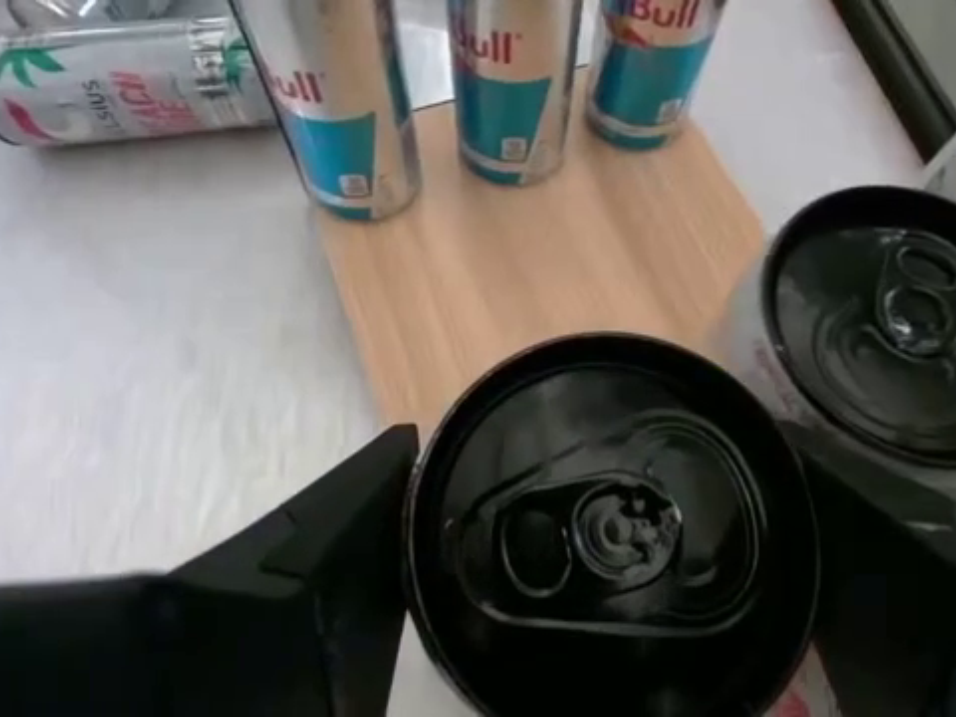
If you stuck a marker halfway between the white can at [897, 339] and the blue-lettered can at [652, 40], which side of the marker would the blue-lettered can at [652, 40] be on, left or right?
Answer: Left
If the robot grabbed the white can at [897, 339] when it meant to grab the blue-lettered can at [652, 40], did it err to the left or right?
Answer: Right
